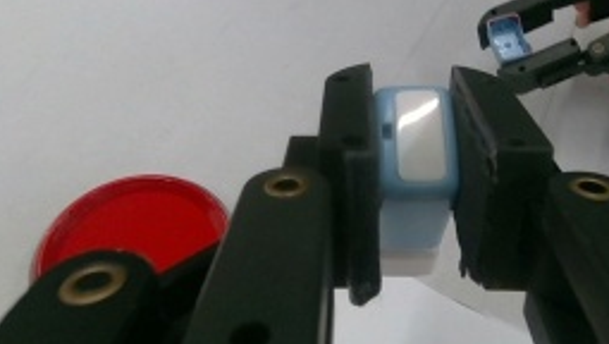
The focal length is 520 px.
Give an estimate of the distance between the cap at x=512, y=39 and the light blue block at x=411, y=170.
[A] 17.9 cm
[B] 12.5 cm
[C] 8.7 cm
[A]
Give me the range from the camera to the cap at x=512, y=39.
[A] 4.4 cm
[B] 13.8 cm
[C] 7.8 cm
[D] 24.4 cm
[D]
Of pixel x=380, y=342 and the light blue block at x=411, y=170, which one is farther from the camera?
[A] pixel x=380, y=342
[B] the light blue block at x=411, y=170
[A]
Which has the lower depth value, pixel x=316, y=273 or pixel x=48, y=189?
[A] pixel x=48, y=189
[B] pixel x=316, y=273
[B]
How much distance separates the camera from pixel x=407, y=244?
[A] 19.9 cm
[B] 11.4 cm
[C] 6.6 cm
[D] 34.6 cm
[B]
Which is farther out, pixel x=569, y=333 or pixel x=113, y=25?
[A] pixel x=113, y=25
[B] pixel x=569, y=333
[A]
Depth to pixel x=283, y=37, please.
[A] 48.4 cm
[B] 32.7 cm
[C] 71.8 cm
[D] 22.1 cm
[B]
